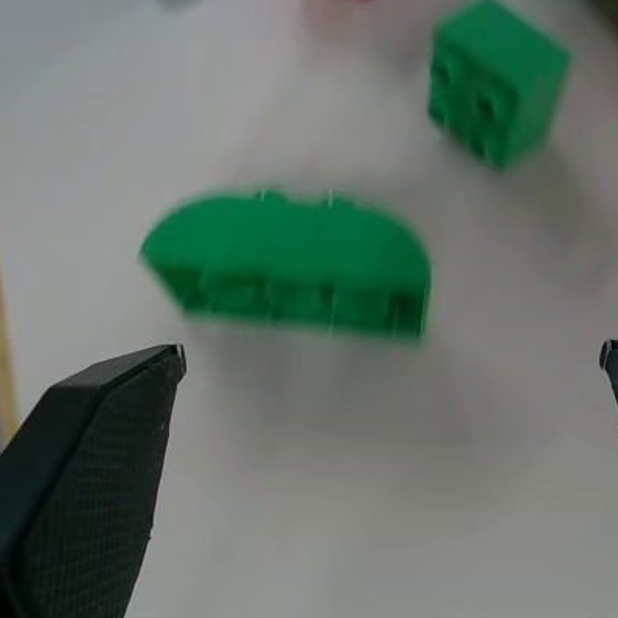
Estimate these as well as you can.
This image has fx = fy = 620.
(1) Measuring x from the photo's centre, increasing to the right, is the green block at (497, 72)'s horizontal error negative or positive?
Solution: Positive.
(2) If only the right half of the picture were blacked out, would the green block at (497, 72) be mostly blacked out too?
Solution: Yes.
